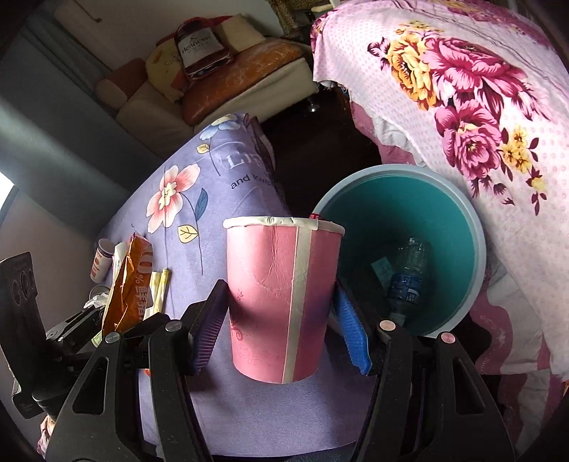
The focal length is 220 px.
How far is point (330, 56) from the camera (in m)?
0.418
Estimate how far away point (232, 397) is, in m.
0.178
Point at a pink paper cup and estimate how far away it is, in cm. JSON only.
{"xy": [281, 262], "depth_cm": 9.6}
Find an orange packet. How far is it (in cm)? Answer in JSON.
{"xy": [129, 291], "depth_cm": 12.7}
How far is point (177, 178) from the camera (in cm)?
40.8
